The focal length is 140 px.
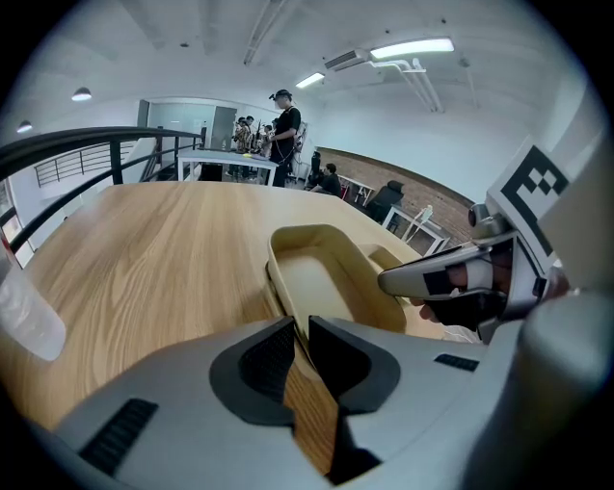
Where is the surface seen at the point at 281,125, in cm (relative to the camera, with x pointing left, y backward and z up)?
(31.9, -158.1, 158.9)

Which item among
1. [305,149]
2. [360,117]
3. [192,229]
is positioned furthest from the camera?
[305,149]

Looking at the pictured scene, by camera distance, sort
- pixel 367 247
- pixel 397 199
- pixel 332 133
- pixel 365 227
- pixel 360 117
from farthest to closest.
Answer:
1. pixel 332 133
2. pixel 360 117
3. pixel 397 199
4. pixel 365 227
5. pixel 367 247

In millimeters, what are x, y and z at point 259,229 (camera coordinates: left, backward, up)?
(108, -321, 36)

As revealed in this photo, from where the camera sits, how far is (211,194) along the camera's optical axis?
0.41 metres

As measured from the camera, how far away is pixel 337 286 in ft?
0.53

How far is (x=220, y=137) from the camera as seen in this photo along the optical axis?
415.1 centimetres

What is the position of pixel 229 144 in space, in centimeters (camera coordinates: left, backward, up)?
(292.3, -447.7, 386.4)

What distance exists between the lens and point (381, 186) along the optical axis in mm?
2873

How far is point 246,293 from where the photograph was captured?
18.2 cm

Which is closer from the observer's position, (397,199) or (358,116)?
(397,199)

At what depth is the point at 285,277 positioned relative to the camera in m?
0.15

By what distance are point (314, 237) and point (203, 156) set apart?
1.89 metres

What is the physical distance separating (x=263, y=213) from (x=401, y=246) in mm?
511

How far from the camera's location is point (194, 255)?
200 millimetres

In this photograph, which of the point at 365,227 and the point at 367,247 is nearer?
the point at 367,247

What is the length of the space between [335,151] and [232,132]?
393.2cm

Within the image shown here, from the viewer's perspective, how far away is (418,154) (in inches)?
80.55

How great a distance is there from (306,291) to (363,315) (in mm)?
71

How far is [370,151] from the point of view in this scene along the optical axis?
9.484 feet

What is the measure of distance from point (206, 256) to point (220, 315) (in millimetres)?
110

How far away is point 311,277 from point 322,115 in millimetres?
5964

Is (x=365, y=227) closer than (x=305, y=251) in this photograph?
No
